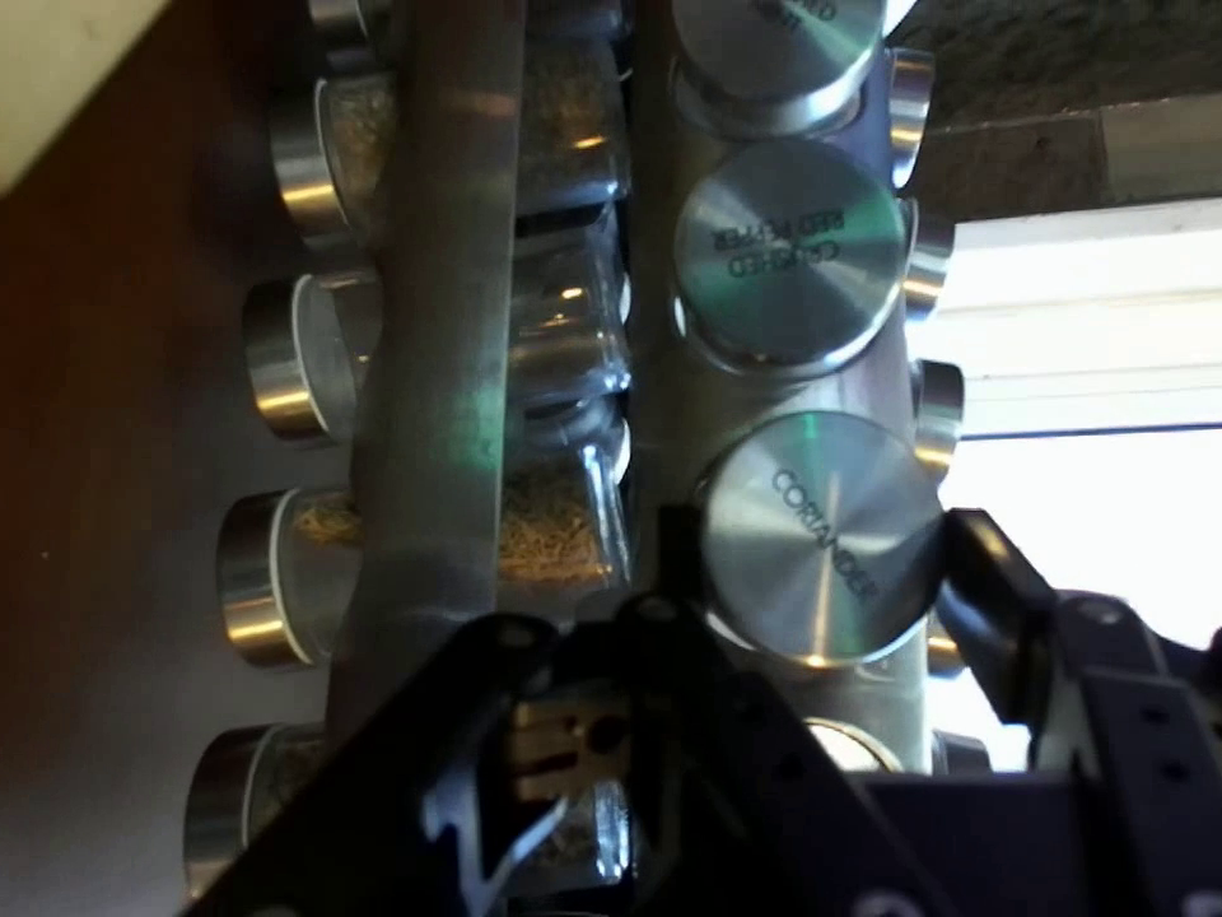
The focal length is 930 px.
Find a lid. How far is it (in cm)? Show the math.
Position in the image: (824, 504)
Edge pixels: (815, 666), (826, 413)
Size in the image = √((826 − 815)² + (666 − 413)²) = 253 px
Physical size ≈ 4.2 cm
Distance from the camera = focal length × physical size ÷ size in the image = 930 × 4.2 ÷ 253 = 15.4 cm
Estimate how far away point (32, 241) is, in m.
0.231
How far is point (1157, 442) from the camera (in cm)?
45.2
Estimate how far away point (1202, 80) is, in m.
0.401
